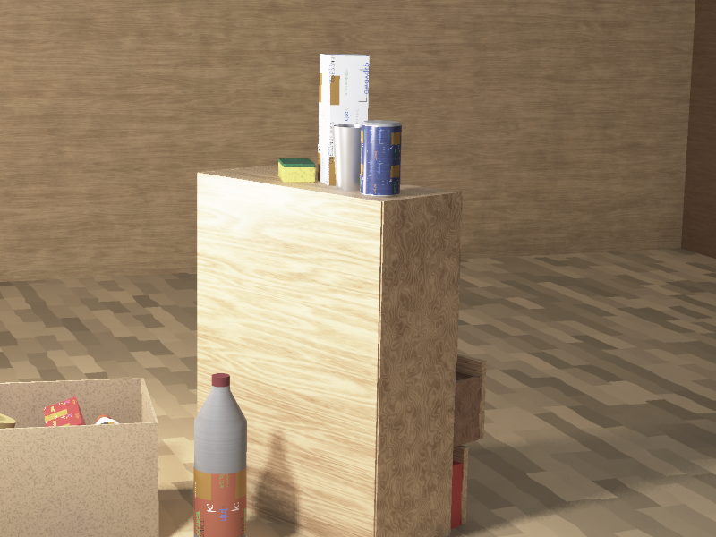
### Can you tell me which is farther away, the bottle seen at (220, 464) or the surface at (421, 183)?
surface at (421, 183)

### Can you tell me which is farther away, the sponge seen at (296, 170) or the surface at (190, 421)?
surface at (190, 421)

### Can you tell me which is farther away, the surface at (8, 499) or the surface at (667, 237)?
surface at (667, 237)

